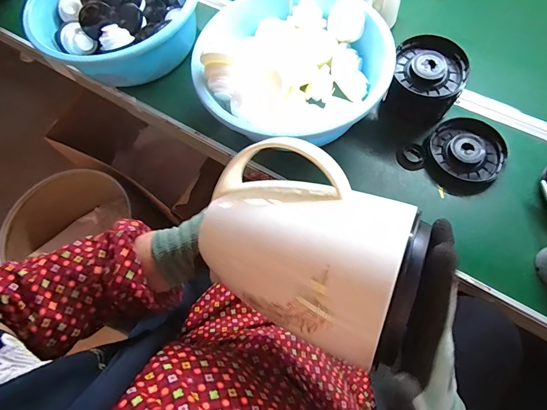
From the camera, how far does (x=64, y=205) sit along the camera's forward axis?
127.7 centimetres

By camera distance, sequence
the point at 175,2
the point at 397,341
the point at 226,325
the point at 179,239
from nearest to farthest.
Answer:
the point at 397,341
the point at 179,239
the point at 226,325
the point at 175,2

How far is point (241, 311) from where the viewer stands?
21.18 inches

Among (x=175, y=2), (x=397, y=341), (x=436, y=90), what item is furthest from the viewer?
(x=175, y=2)

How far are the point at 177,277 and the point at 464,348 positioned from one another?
0.48 meters

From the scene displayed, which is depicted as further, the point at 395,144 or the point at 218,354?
the point at 395,144

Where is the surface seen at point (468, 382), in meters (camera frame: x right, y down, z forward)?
(0.318, 0.286, 0.550)

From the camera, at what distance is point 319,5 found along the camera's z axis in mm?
657

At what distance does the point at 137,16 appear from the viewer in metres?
0.72

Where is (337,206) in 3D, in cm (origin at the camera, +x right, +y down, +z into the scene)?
(5.6, 0.1, 28.8)

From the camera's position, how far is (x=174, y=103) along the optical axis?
2.946 feet

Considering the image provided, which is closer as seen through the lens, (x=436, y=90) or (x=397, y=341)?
(x=397, y=341)

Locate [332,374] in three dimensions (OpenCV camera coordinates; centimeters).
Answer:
(8.2, 22.8, 46.9)

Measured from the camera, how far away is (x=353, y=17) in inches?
25.46

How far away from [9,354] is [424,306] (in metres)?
0.33

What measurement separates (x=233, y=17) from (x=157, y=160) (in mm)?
1029

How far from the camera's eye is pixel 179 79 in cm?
83.6

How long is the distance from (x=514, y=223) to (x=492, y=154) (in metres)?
0.14

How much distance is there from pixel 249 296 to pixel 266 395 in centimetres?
8.6

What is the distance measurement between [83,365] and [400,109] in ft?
2.06

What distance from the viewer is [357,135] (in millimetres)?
688

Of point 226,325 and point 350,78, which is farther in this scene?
point 350,78

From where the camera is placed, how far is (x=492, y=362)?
549 millimetres
